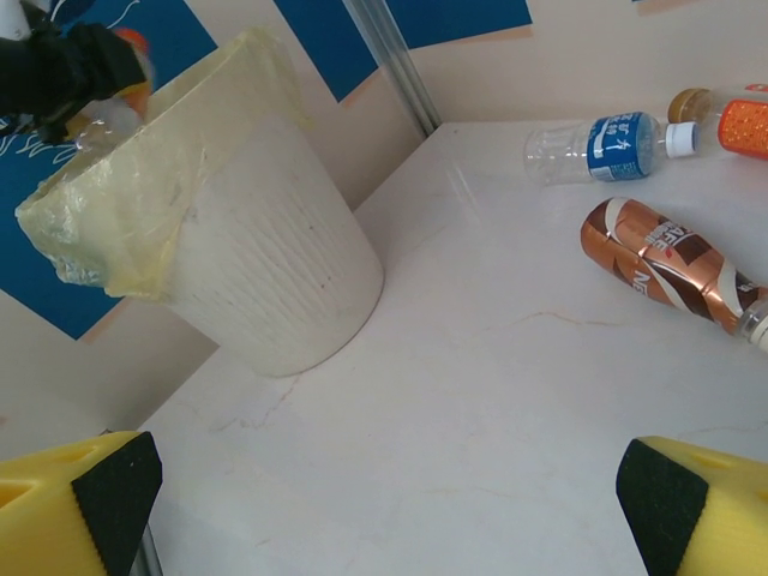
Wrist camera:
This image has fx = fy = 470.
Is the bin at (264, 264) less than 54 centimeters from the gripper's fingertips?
Yep

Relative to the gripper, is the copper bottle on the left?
Nope

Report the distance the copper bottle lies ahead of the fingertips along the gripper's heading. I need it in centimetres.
24.5 centimeters

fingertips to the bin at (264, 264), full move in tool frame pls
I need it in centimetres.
Left 11.6 centimeters, down 10.9 centimeters, forward 34.1 centimeters

